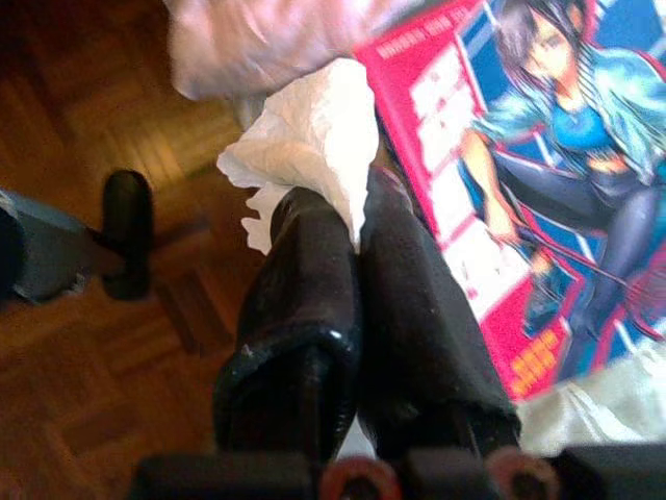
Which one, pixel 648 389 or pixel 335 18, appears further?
pixel 648 389

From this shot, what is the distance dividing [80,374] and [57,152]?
0.376 metres

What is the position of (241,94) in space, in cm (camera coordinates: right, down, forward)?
(-4.7, -8.4, 22.8)

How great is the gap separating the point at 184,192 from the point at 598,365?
0.601 metres

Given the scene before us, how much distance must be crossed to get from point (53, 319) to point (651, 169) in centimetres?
82.1

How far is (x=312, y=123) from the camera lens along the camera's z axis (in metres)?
0.089

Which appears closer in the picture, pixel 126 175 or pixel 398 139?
pixel 398 139

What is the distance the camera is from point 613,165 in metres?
0.206

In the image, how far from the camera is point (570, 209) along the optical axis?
209mm

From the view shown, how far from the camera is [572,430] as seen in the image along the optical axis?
0.238 metres

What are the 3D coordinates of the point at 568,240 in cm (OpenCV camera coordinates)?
(12.2, -0.4, 21.1)

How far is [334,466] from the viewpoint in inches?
2.16

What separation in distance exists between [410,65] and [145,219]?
57.7 cm

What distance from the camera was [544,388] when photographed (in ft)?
0.731

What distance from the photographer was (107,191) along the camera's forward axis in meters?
0.658

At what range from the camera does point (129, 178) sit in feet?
2.136

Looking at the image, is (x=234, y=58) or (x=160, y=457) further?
(x=234, y=58)

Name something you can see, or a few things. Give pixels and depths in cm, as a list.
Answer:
- magazine cover (541, 199): 20.8 cm
